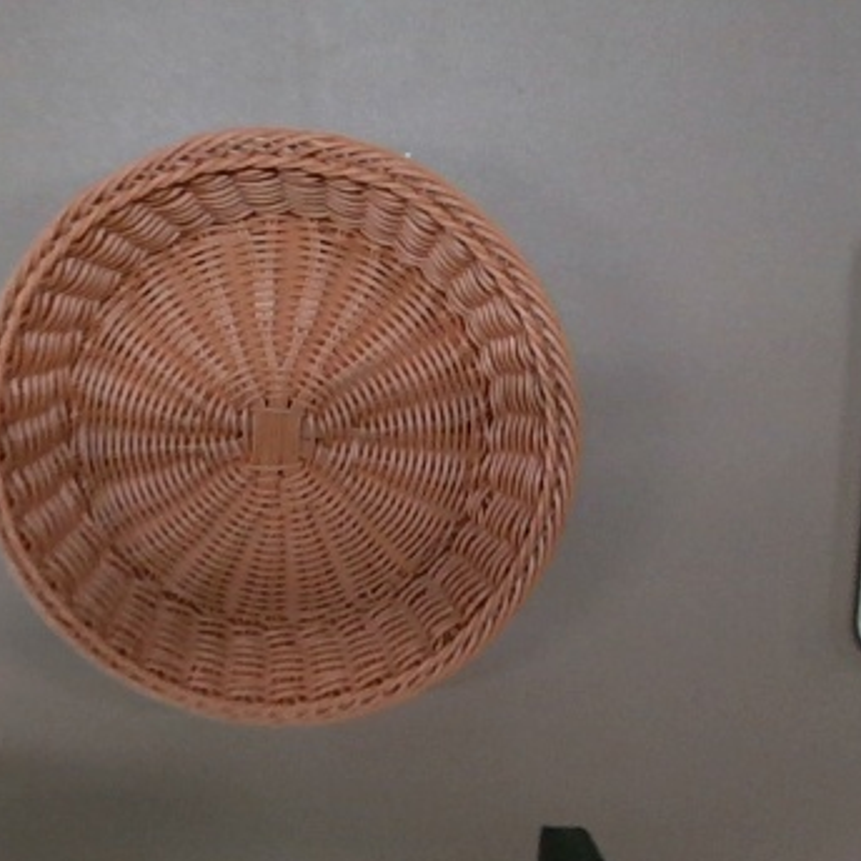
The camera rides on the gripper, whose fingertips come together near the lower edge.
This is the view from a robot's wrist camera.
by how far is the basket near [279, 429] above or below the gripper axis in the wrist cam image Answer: up 4.7 cm
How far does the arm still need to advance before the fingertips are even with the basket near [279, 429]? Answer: 35.5 cm
